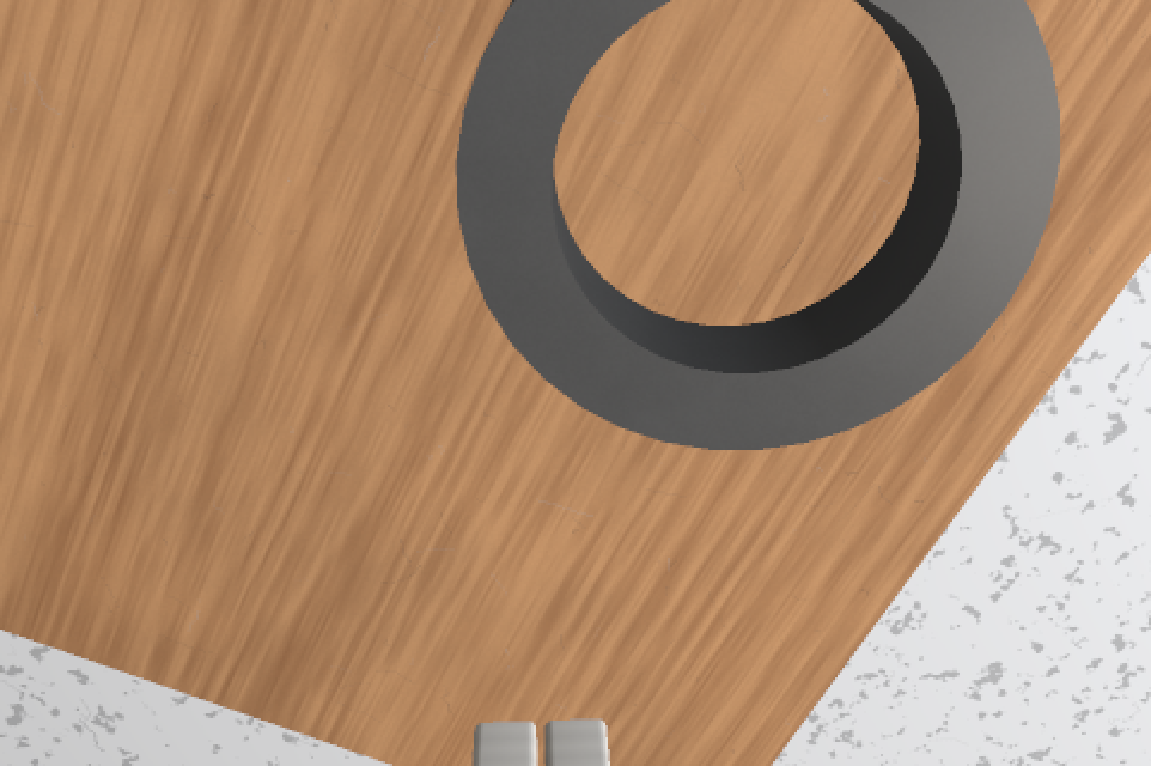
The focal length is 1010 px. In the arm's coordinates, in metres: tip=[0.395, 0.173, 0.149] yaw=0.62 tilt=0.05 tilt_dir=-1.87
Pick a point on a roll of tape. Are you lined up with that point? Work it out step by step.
Roll of tape: at (932, 242)
Where the gripper would land: (552, 338)
Error right in the picture ~ 0.075 m
Error up in the picture ~ 0.029 m
Picture right, in the arm's axes = (cos(yaw), sin(yaw)) = (cos(0.62), sin(0.62)) = (0.814, 0.581)
Picture up, in the arm's axes = (-sin(yaw), cos(yaw)) = (-0.581, 0.814)
Move = error right * picture right + error up * picture up = 0.075 * (0.814, 0.581) + 0.029 * (-0.581, 0.814) = (0.044, 0.067) m
Goal = tip + move = (0.395, 0.173) + (0.044, 0.067) = (0.439, 0.240) m
Distance to move = sqrt(0.044**2 + 0.067**2) = 0.080 m
Lined up (within 0.02 m)? 0.080 >= 0.02, so no
